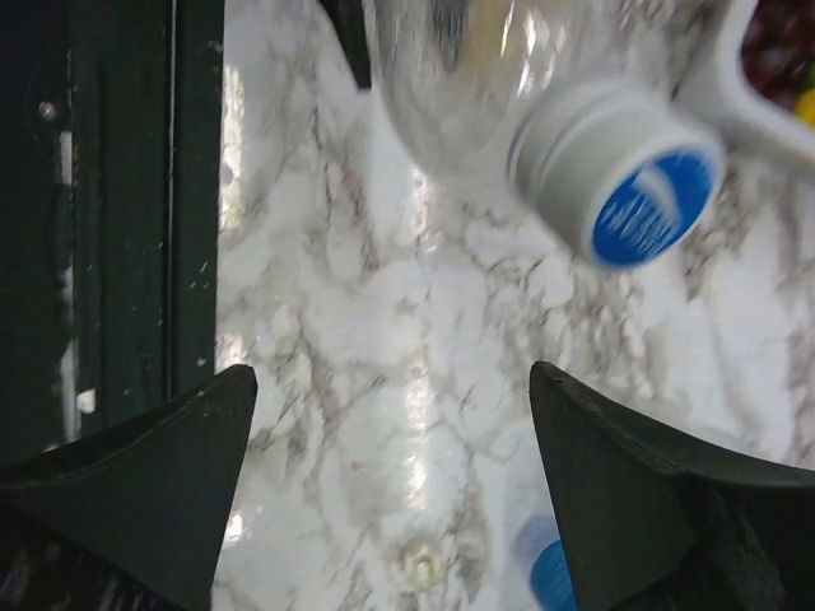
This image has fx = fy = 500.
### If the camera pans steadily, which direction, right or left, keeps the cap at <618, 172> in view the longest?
right

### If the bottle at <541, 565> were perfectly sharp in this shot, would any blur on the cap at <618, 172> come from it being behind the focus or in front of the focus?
in front of the focus

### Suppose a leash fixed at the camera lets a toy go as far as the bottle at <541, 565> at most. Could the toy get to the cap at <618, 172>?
yes

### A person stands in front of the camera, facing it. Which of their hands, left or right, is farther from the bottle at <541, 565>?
right

